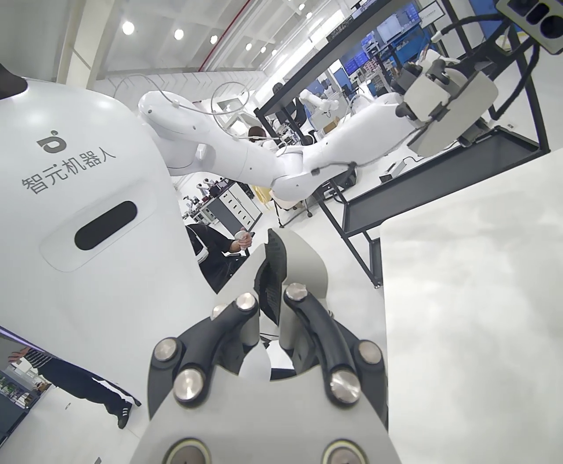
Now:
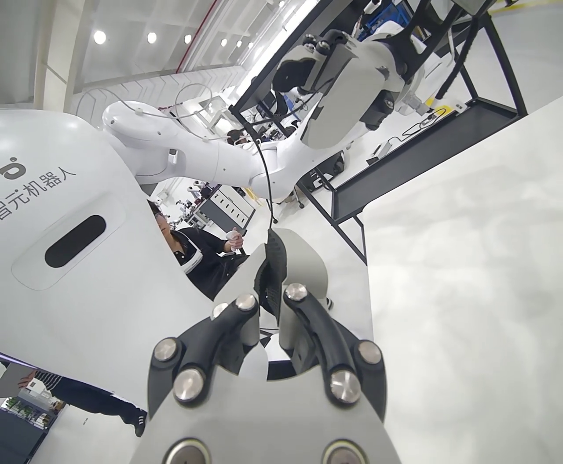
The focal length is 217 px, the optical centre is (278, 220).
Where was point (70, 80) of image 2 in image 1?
[95, 66]
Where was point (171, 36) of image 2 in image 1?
[198, 35]
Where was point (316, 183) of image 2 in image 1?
[327, 194]
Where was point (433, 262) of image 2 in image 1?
[453, 286]
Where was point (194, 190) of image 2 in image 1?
[203, 187]
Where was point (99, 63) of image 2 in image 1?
[124, 54]
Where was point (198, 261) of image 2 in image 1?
[203, 258]
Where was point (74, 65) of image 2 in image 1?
[101, 52]
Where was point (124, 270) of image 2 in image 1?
[148, 259]
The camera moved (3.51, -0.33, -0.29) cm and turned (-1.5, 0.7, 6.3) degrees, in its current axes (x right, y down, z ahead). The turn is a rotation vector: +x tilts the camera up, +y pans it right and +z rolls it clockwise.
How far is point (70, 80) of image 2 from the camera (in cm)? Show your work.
Same point in image 1: (95, 66)
Lens distortion: too large to triangulate
Depth by eye ≈ 333.4 cm
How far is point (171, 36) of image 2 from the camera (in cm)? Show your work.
Same point in image 1: (198, 35)
Lens distortion: too large to triangulate
Depth by eye ≈ 379.2 cm
